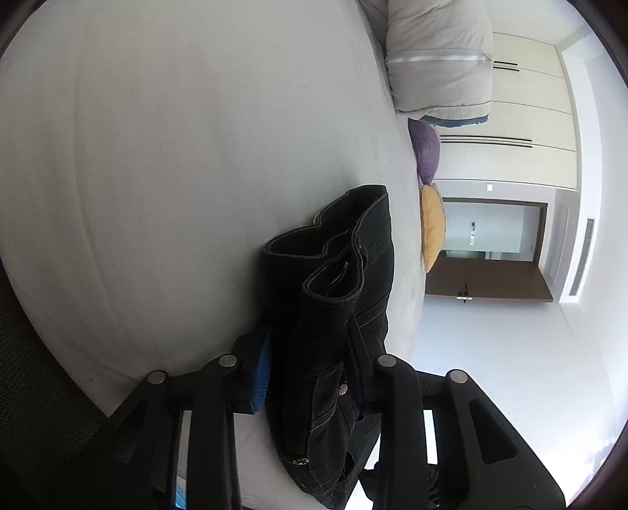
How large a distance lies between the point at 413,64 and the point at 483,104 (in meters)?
0.169

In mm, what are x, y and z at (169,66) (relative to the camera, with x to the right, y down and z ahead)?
(-49, -66, 57)

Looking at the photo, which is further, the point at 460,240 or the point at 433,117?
the point at 460,240

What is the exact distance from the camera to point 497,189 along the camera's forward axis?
7.190 ft

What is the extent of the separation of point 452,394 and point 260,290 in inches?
3.65

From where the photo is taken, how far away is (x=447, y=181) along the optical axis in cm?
246.8

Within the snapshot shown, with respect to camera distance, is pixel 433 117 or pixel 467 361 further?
pixel 467 361

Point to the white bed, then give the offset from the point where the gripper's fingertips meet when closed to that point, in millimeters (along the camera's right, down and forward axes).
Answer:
[176,157], offset (-44, -67, -62)

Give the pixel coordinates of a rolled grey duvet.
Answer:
[435, 59]

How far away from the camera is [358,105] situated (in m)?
0.238

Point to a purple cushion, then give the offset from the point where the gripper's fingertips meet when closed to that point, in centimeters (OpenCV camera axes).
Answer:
[426, 151], offset (48.2, -44.4, 71.6)

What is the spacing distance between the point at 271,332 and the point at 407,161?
26.61 inches

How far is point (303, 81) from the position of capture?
0.134 m

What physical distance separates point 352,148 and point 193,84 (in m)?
0.176

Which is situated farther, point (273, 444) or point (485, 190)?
point (485, 190)

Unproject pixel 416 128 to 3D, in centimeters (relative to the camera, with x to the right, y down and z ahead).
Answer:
(41.5, -47.0, 77.9)

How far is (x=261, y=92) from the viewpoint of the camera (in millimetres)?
101

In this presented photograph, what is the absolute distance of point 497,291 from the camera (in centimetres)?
207.6

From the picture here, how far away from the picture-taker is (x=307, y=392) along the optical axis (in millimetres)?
87

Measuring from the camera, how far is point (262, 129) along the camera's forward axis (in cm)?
10.6

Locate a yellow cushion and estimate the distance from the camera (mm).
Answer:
(431, 227), 1057 mm
